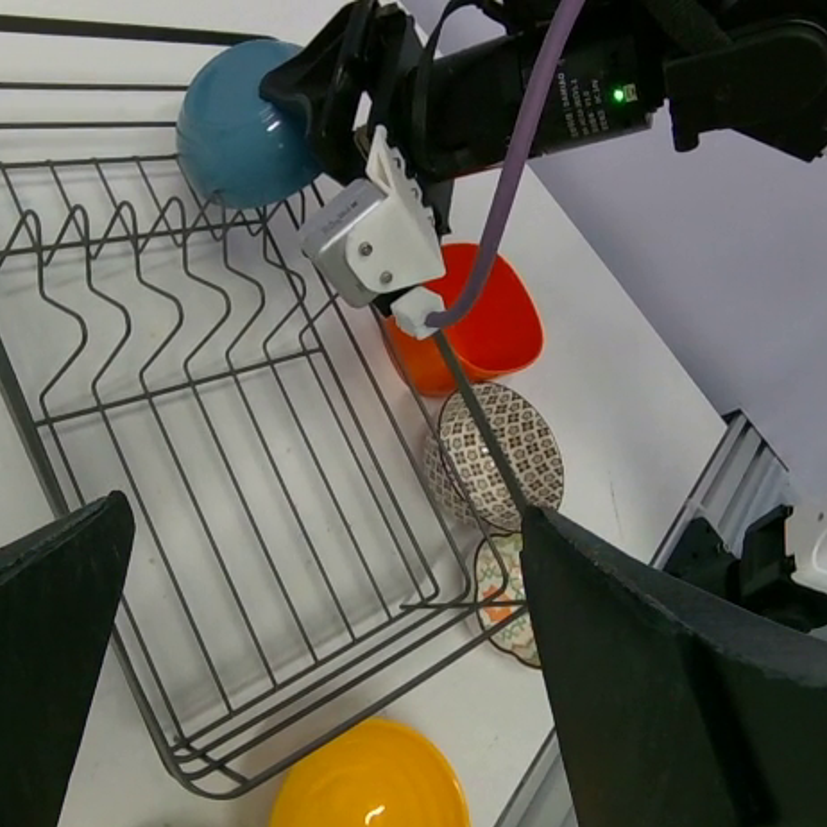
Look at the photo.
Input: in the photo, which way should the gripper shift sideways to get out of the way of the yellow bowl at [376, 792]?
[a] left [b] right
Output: [a] left
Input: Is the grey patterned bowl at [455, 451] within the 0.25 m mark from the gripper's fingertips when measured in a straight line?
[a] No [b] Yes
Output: [a] No
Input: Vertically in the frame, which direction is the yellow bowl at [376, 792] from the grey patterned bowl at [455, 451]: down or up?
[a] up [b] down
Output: [b] down
